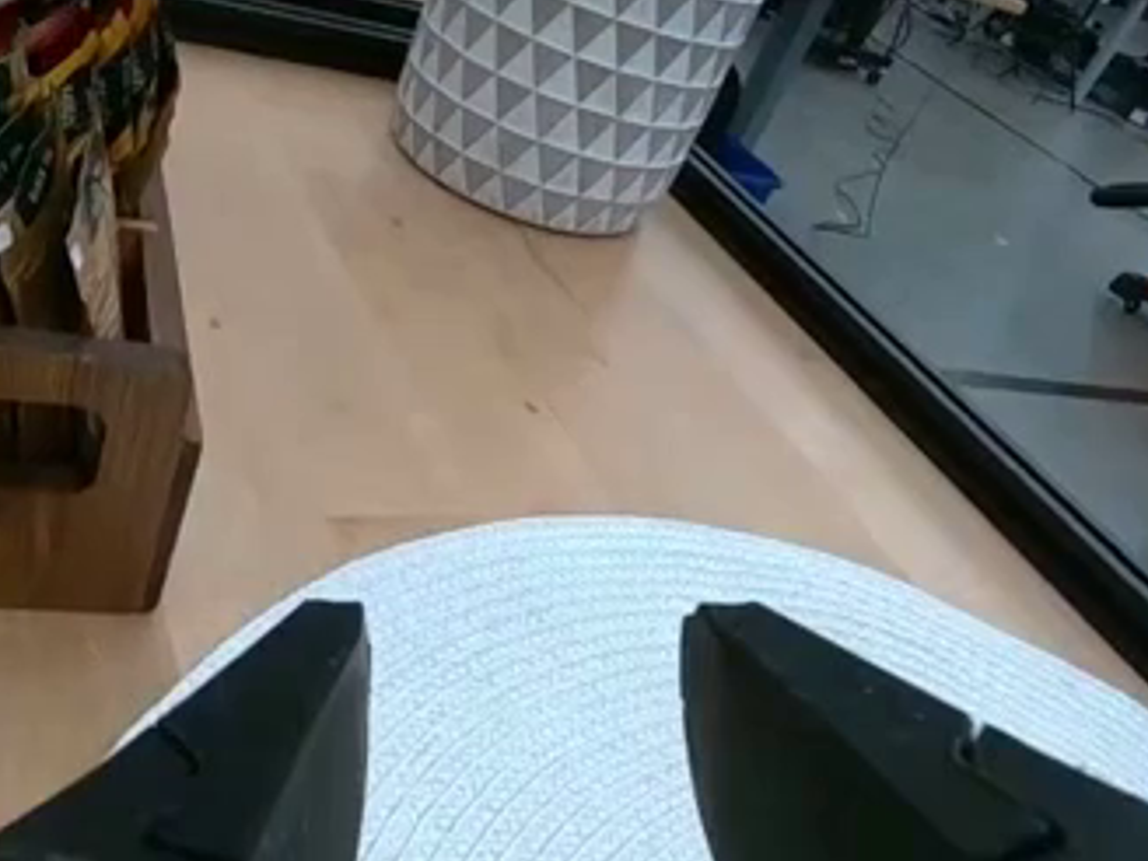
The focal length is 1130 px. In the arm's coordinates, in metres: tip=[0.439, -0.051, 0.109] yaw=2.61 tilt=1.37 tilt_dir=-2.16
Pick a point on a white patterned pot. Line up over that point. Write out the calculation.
White patterned pot: at (593, 5)
Spot straight below the gripper: below the picture
Gap right in the picture: about 0.055 m
Gap up in the picture: about 0.350 m
Picture right, in the arm's axes = (cos(yaw), sin(yaw)) = (cos(2.61), sin(2.61)) = (-0.862, 0.507)
Picture up, in the arm's axes = (-sin(yaw), cos(yaw)) = (-0.507, -0.862)
Move = gap right * picture right + gap up * picture up = 0.055 * (-0.862, 0.507) + 0.350 * (-0.507, -0.862) = (-0.225, -0.274) m
Target = tip + move = (0.439, -0.051) + (-0.225, -0.274) = (0.214, -0.325) m
Length of the move = sqrt((-0.225)^2 + (-0.274)^2) = 0.355 m
Lined up to begin with (within 0.02 m)? 0.355 >= 0.02, so no
